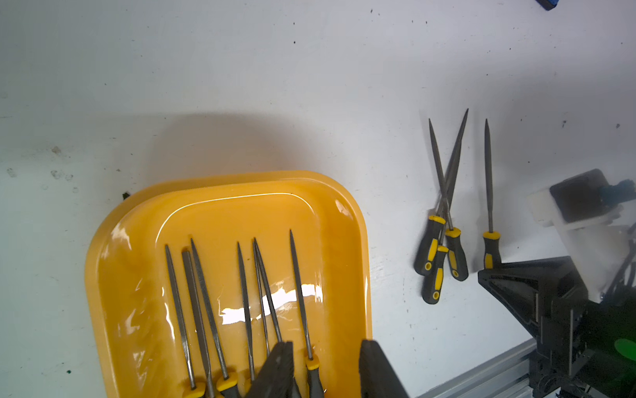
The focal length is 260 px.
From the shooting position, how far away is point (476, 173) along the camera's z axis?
30.2 cm

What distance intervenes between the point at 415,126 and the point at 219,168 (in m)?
0.195

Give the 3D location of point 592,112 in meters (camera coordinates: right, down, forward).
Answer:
(0.388, -0.114, 0.357)

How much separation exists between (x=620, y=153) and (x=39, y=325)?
71.1 cm

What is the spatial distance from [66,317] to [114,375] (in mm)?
85

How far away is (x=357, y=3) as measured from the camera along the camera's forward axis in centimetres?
23.9

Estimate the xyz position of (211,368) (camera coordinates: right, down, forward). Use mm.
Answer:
(-91, 136, 226)

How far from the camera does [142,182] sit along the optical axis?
0.202 metres

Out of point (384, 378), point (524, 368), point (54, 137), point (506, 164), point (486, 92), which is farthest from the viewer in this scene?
point (524, 368)

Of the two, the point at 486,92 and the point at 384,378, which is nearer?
the point at 384,378

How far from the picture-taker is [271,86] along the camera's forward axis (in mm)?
224

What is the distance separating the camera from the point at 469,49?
0.924ft

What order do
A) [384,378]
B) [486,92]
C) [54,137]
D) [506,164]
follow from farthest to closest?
[506,164], [486,92], [54,137], [384,378]

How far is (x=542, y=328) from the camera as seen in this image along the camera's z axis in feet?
0.766

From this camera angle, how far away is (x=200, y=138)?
0.693 feet

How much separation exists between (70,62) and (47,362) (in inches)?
7.81

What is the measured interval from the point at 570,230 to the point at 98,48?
0.379 m

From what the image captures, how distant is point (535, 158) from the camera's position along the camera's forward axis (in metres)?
0.330

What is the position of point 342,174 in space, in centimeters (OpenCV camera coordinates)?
(2.4, -2.2, 25.0)

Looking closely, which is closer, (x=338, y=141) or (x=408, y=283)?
(x=338, y=141)

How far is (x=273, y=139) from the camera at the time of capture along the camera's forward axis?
0.749ft

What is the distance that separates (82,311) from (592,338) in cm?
40.6

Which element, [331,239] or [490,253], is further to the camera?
[490,253]
